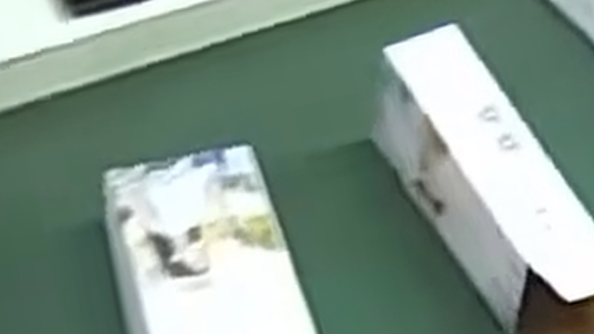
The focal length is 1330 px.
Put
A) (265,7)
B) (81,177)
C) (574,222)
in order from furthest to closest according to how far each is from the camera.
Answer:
1. (265,7)
2. (81,177)
3. (574,222)

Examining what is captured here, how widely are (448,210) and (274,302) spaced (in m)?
0.148

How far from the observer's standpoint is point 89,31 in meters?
1.001

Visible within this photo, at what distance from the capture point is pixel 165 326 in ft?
2.581

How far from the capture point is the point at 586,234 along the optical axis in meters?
0.794

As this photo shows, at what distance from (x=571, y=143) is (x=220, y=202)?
322 millimetres

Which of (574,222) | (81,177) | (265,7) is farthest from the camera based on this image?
(265,7)

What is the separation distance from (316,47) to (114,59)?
153 millimetres

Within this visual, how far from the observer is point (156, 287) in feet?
2.634

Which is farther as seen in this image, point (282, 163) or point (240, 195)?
point (282, 163)

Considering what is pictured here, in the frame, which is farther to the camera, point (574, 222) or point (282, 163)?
point (282, 163)

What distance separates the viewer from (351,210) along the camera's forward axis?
0.969 m

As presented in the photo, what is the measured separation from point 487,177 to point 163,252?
8.04 inches

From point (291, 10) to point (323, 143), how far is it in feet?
0.397

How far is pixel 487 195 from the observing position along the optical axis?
813 millimetres

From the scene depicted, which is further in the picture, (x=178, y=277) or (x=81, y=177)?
(x=81, y=177)

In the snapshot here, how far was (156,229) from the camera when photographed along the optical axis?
83.0 centimetres

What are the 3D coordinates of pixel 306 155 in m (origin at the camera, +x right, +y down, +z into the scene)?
(0.007, -0.009, 0.970)

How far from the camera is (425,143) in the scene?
869 millimetres

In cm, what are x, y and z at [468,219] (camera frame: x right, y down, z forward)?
(10.9, 3.3, 85.2)

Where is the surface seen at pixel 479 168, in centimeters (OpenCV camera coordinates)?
(11.1, 0.1, 82.1)

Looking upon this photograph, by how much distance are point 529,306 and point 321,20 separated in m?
0.317

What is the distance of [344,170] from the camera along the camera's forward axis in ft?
3.187
